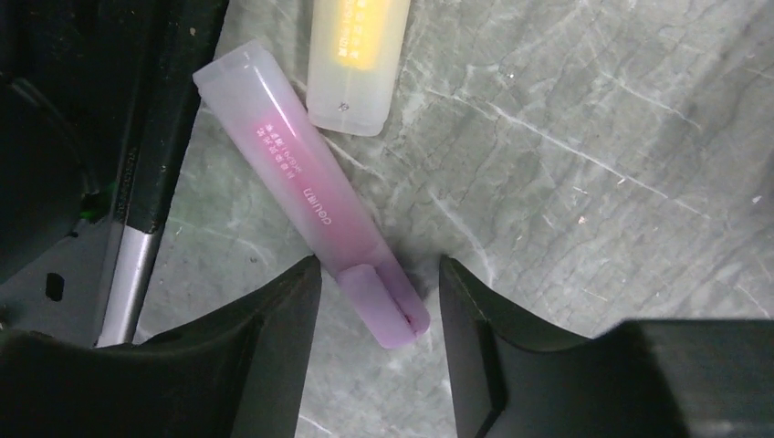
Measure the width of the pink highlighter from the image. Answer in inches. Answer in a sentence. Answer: The pink highlighter is approximately 0.9 inches in width.
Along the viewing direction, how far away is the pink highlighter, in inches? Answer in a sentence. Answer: Relative to the camera, the pink highlighter sits at a depth of 4.8 inches.
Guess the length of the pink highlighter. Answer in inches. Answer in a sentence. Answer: The maximum extent of the pink highlighter is roughly 4.5 inches.
